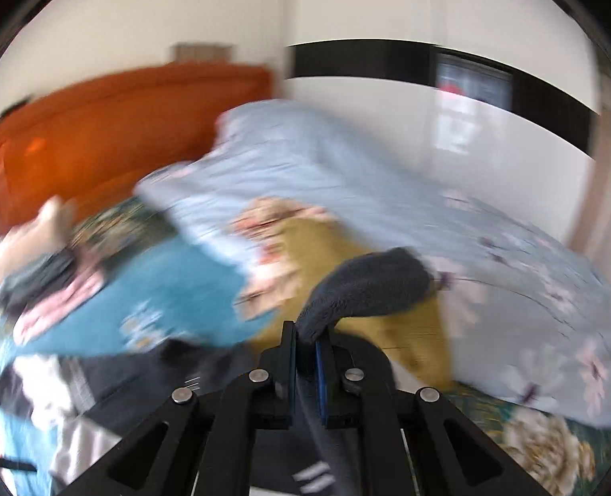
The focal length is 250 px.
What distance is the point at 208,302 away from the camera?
1.497ft

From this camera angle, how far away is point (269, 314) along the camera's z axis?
436 mm

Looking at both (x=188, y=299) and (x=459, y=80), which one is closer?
(x=188, y=299)

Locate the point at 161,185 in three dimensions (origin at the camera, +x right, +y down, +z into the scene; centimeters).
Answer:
(-55.0, -24.8, 80.5)

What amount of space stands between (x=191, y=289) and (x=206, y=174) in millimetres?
553

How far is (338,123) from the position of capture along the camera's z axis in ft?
3.40

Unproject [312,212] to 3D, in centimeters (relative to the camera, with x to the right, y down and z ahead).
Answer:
(1.7, -8.7, 60.3)

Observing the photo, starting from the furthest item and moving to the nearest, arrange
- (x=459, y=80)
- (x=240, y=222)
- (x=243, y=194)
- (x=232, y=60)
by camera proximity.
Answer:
(x=232, y=60), (x=459, y=80), (x=243, y=194), (x=240, y=222)

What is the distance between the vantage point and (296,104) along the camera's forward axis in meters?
1.07

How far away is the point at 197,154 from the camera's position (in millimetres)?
1261

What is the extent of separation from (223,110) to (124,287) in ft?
4.22

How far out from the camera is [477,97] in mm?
970

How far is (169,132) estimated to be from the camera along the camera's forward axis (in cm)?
105.8

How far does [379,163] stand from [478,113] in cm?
83.5

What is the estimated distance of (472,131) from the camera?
1.09 meters

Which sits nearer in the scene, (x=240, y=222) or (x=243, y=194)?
(x=240, y=222)

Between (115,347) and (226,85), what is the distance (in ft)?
5.07

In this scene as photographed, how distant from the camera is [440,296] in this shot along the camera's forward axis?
1.308ft

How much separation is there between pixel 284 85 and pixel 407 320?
2.03 metres

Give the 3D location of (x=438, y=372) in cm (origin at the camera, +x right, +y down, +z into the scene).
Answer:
(19.8, 18.0, 28.8)

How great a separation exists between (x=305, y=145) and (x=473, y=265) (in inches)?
28.04

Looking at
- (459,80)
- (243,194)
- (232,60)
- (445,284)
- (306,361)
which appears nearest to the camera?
(306,361)

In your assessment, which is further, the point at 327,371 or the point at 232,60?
the point at 232,60
